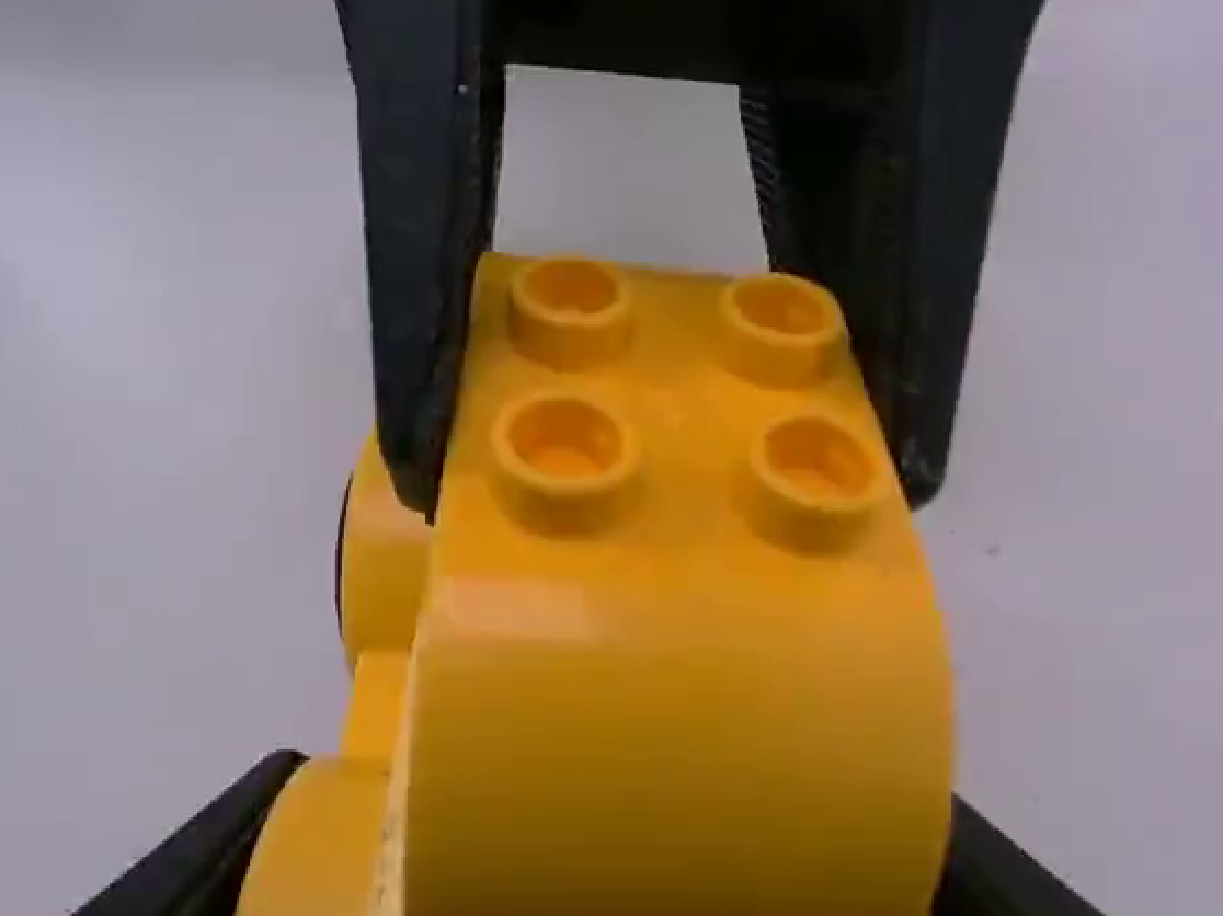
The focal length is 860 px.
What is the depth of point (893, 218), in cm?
6.6
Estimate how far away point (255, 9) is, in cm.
28.1
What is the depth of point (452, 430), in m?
0.066
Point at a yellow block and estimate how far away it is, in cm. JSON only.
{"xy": [682, 717], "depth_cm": 5.3}
